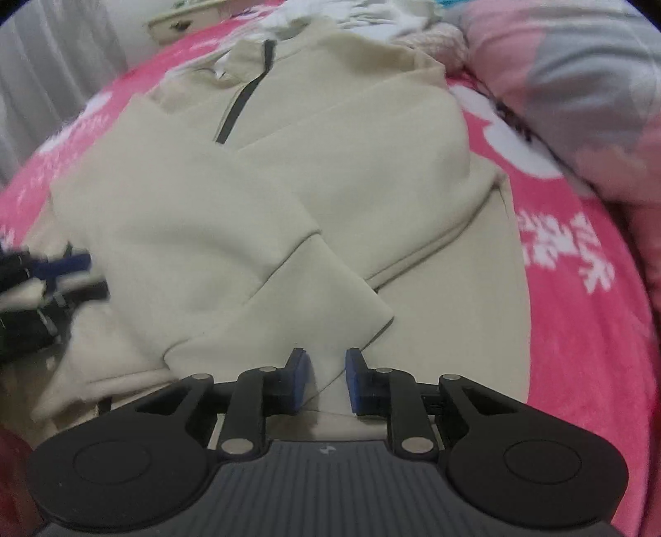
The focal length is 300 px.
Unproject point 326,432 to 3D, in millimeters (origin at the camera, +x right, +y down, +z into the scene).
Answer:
(-2, 66, 126)

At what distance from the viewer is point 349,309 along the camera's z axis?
0.471 feet

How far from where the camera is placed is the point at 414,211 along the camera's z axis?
18.2 cm

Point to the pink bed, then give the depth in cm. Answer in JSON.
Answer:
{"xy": [578, 264], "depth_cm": 17.1}

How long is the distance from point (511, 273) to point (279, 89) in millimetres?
282

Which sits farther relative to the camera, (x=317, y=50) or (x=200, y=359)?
(x=317, y=50)

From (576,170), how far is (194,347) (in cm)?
32.6

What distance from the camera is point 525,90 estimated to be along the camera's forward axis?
211mm

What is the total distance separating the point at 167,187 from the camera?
21.0 centimetres

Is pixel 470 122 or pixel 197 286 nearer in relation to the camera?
pixel 197 286

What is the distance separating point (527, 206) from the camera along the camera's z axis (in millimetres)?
201

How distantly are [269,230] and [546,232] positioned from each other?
19.6cm

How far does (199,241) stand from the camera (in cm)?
17.2

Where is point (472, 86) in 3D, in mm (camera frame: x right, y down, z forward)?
(185, -256, 311)

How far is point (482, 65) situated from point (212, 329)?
1.272ft

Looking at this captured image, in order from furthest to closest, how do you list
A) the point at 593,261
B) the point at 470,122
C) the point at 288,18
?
the point at 288,18, the point at 470,122, the point at 593,261

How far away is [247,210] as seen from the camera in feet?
0.61

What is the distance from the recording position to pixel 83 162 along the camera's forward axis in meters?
0.26
